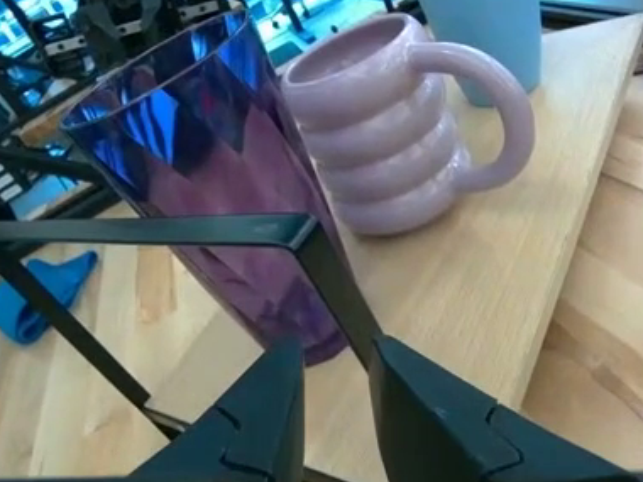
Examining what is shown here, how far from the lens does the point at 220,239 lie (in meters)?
0.129

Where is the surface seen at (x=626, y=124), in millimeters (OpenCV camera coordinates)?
(215, -82, 398)

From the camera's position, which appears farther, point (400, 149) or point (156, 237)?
point (400, 149)

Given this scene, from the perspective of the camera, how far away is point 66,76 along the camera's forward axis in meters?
0.534

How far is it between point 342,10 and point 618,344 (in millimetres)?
4422

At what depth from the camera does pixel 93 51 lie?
1.683 feet

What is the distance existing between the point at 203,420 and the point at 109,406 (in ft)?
1.217

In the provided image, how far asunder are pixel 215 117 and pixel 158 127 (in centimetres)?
2.1

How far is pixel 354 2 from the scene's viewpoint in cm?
439.3

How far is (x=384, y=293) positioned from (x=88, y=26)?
1.303 feet

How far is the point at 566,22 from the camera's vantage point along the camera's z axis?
0.555 metres

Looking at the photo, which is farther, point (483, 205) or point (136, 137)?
point (483, 205)

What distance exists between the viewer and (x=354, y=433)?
23.7 centimetres

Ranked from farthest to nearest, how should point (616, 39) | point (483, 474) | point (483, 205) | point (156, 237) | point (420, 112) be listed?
point (616, 39) → point (483, 205) → point (420, 112) → point (156, 237) → point (483, 474)

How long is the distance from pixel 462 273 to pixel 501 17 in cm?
18.0

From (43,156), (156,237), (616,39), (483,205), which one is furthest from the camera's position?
(43,156)

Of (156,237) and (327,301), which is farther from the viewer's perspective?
(156,237)

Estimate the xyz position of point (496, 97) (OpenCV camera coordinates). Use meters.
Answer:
(0.080, -0.065, 0.257)

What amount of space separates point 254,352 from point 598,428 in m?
0.172

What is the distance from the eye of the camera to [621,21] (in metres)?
0.425

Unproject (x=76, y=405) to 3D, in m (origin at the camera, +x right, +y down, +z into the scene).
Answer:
(-0.191, 0.128, 0.416)

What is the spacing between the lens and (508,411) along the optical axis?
0.246 ft

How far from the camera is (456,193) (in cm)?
31.2
